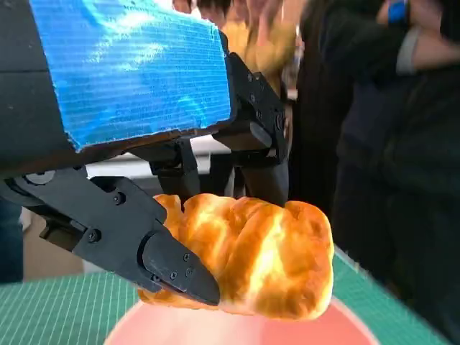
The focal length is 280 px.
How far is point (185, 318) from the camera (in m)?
0.264
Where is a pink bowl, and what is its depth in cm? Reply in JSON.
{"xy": [152, 325], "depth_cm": 23.9}
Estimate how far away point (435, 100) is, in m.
0.406
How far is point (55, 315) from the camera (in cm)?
34.4
